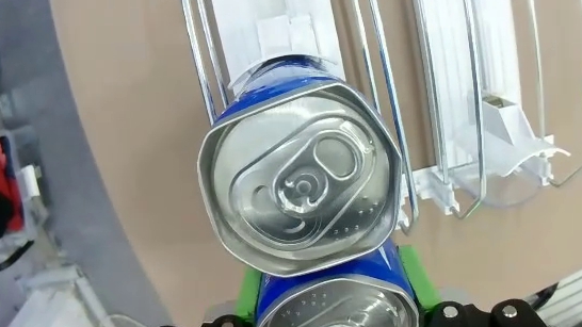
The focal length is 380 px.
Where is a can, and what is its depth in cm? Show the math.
Pixel: (300, 165)
Edges: (236, 257), (365, 101)
Size in pixels = √((365 - 236)² + (257 - 101)²) = 202 px
Physical size ≈ 5.1 cm
Distance from the camera = focal length · physical size / size in pixels = 380 · 5.1 / 202 = 9.6 cm
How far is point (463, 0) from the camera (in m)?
0.213
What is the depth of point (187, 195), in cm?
24.1
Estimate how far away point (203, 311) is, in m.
0.275
